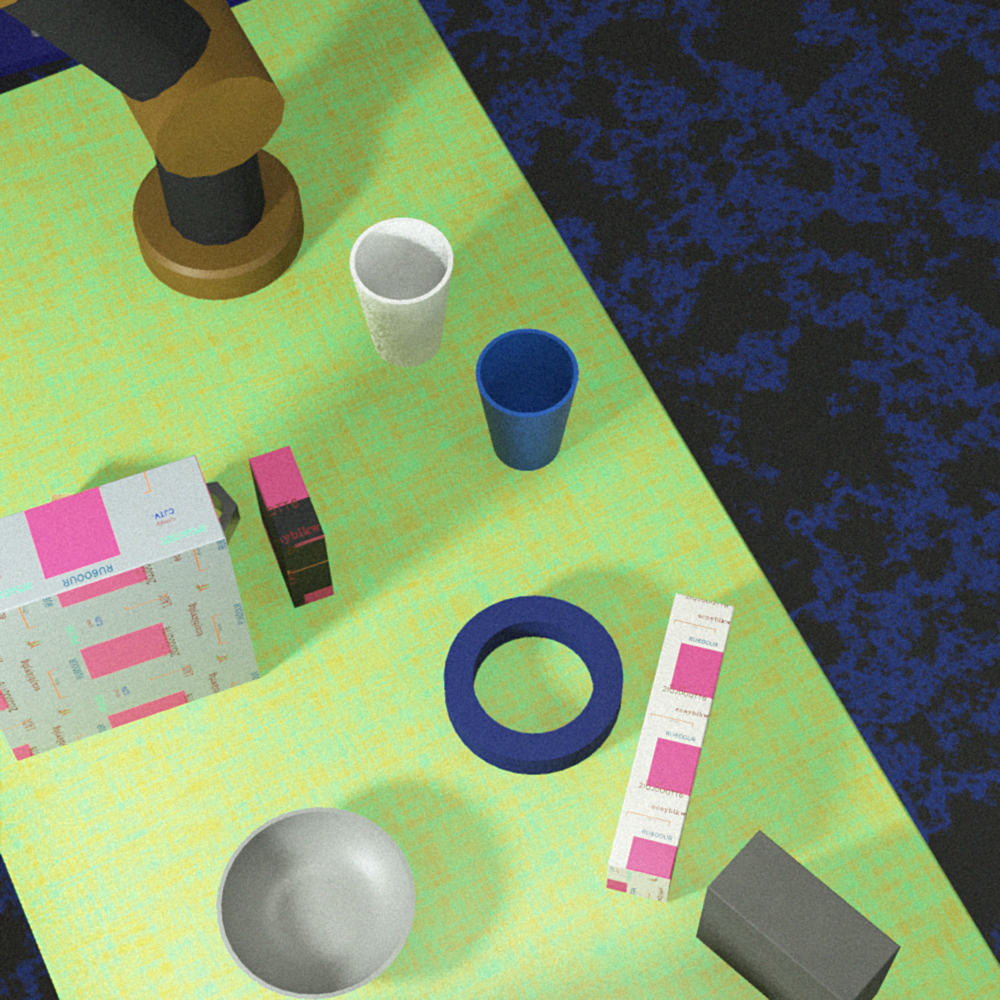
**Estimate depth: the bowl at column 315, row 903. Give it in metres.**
1.38 m or so.

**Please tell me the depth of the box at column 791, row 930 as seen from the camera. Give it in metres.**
The depth is 1.27 m.

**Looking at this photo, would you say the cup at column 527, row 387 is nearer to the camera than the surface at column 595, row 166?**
yes

